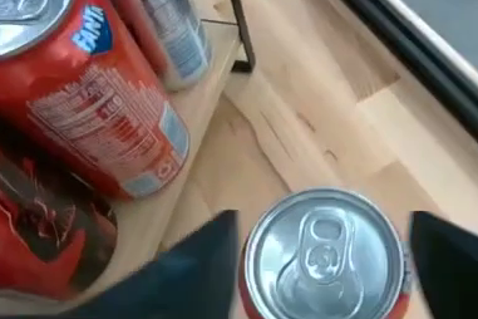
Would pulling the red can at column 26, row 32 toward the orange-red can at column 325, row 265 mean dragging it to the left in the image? no
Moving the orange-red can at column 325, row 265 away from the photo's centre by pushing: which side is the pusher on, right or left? left
